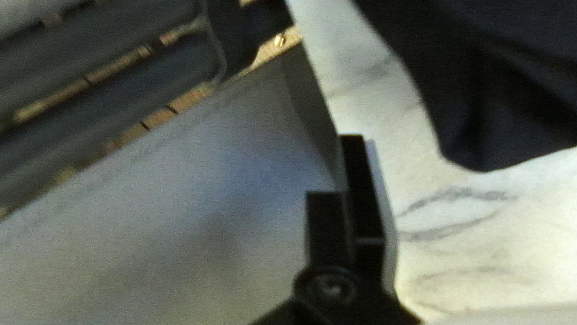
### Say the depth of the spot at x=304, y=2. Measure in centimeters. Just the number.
23.5

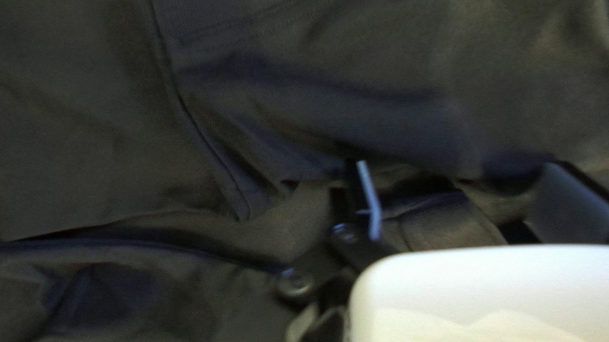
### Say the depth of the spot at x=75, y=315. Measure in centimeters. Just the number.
17.0

